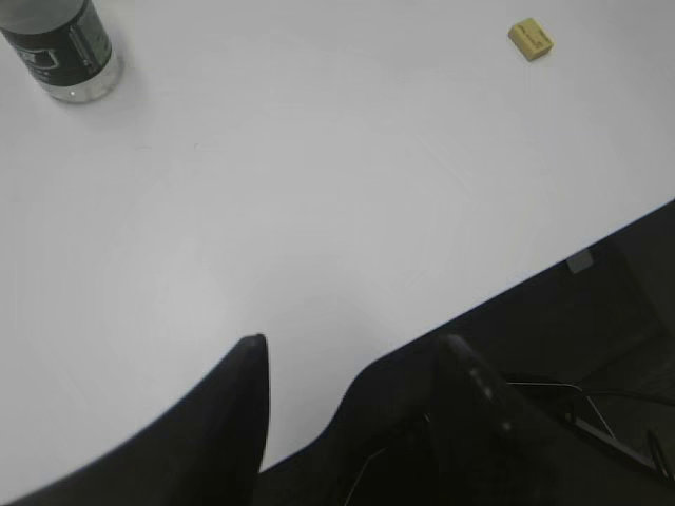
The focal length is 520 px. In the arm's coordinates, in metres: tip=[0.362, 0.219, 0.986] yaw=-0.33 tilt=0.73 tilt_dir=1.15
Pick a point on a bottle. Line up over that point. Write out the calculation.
Bottle: pixel (59, 39)
Going straight down, the gripper lands at: (312, 412)
Gap right in the picture ≈ -0.163 m
Gap up in the picture ≈ 0.211 m
Picture right, in the arm's axes = (cos(yaw), sin(yaw)) = (cos(-0.33), sin(-0.33)) = (0.946, -0.324)
Picture up, in the arm's axes = (-sin(yaw), cos(yaw)) = (0.324, 0.946)
Move = gap right · picture right + gap up · picture up = -0.163 · (0.946, -0.324) + 0.211 · (0.324, 0.946) = (-0.086, 0.252) m
New position = tip + move = (0.362, 0.219) + (-0.086, 0.252) = (0.276, 0.471) m
Distance to move = √((-0.086)² + 0.252²) = 0.266 m
Lined up already (within 0.02 m)? 0.266 ≥ 0.02, so no
